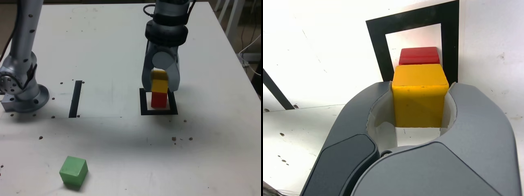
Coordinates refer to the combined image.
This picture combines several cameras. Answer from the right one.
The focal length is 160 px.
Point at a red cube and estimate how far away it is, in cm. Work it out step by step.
Location: (418, 55)
Edges: (400, 56), (438, 55)
Size in the image = √((438 − 400)² + (56 − 55)²) = 38 px
Actual size ≈ 3.9 cm
Depth = focal length × actual size / size in the image = 160 × 3.9 / 38 = 16.4 cm
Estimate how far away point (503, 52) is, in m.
0.177
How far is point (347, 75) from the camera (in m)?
0.220
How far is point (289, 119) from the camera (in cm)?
29.5
